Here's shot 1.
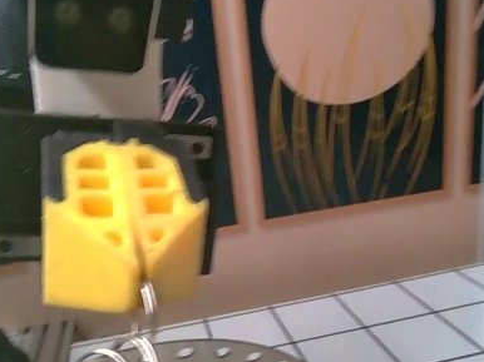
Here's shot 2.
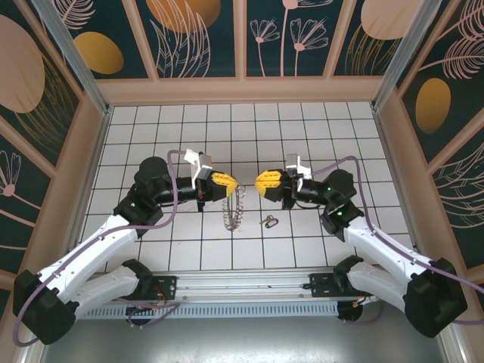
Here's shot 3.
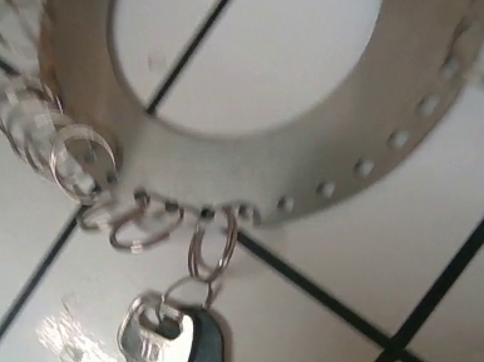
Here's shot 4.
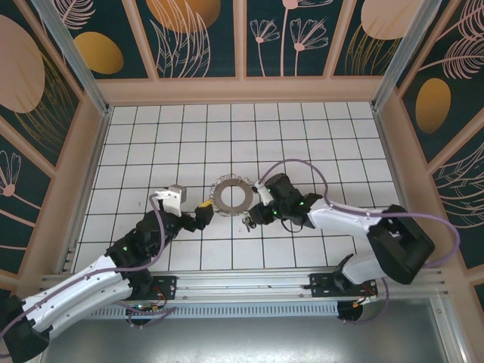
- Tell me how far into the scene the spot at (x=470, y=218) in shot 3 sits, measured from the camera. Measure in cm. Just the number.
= 13.1
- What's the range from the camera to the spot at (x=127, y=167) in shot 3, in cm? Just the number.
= 15.8
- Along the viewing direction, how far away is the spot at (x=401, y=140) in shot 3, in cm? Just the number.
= 14.0
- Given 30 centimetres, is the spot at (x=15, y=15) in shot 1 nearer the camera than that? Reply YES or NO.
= YES
